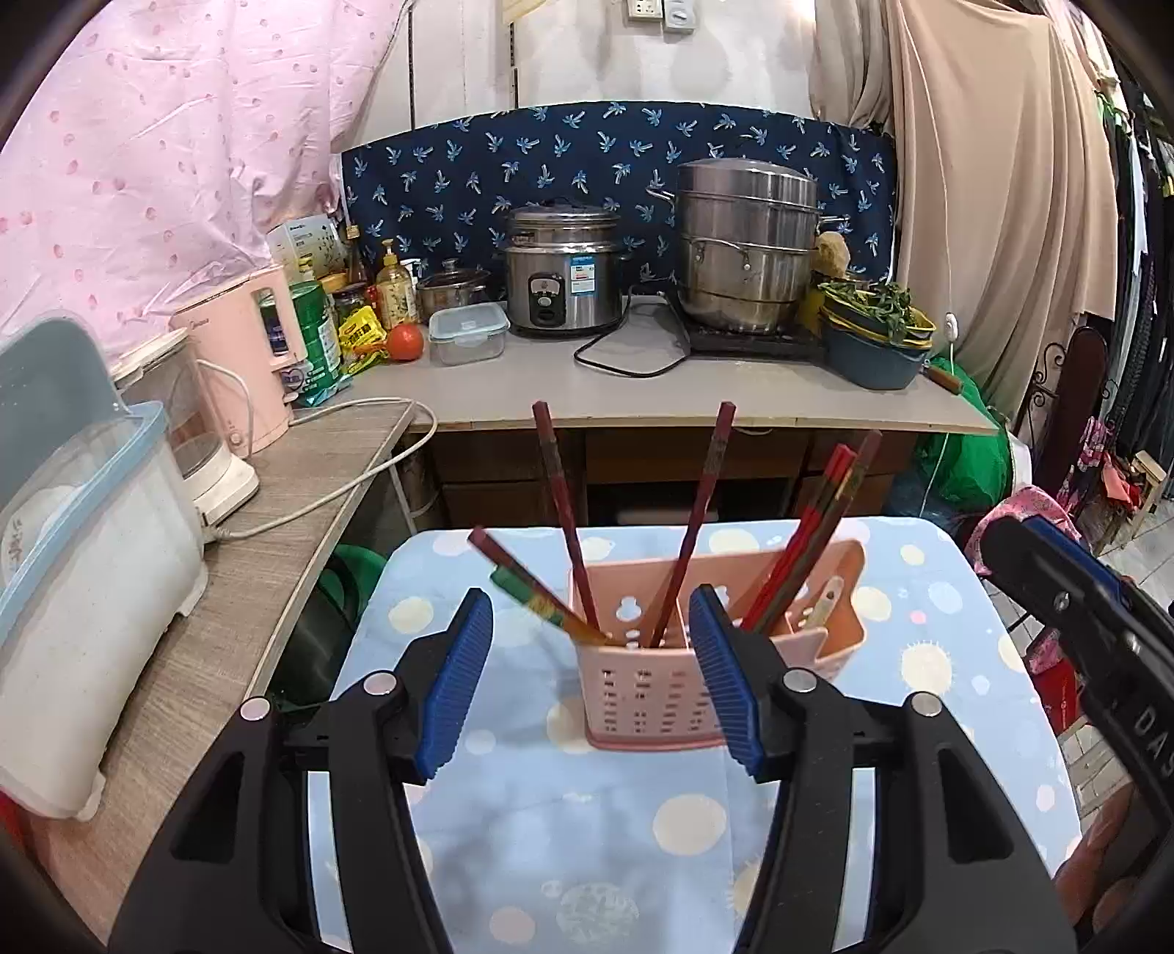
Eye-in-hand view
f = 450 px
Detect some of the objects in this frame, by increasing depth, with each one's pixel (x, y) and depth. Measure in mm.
1. dark red chopstick: [850, 483], 219 mm
2. dark red chopstick: [837, 465], 232 mm
3. dark red chopstick: [547, 439], 232 mm
4. dark red chopstick: [711, 472], 237 mm
5. pink plastic utensil holder: [635, 698], 244 mm
6. pink electric kettle: [227, 331], 435 mm
7. green can: [316, 322], 628 mm
8. stainless steel steamer pot: [747, 229], 651 mm
9. clear plastic food container: [474, 332], 755 mm
10. silver rice cooker: [563, 257], 768 mm
11. red tomato: [405, 340], 802 mm
12. stainless steel steamer pot: [453, 286], 927 mm

